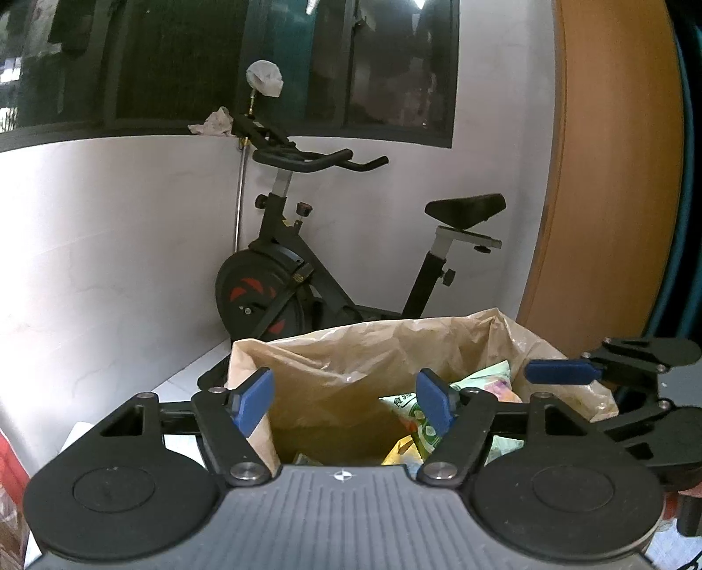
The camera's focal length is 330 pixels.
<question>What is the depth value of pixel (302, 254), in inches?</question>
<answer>44.0 inches</answer>
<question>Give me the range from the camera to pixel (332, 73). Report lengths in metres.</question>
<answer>1.248 metres</answer>
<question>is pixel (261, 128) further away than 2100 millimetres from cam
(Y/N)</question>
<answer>N</answer>
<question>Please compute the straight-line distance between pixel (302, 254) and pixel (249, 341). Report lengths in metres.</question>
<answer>0.863 metres</answer>
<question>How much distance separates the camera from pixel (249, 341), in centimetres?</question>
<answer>27.7 centimetres</answer>
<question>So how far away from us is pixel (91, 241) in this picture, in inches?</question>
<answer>31.1 inches</answer>
